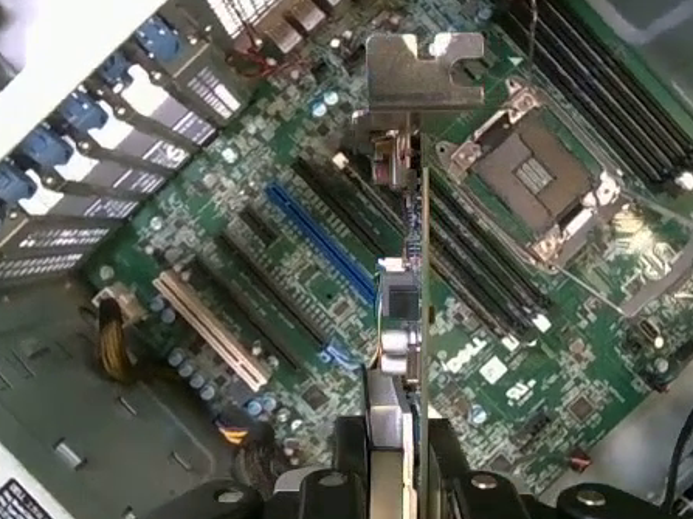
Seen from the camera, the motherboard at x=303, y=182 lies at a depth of 34.6 cm.
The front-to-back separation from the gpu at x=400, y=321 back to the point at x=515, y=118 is 20.2 cm.
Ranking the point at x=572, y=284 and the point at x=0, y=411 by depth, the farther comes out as the point at x=572, y=284.
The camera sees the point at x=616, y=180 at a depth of 35.2 cm.
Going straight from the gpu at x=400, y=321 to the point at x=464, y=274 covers 21.1 cm.
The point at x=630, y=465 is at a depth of 37.3 cm.
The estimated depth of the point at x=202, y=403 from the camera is 36.6 cm.
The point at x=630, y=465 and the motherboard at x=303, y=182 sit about 26.3 cm from each other.
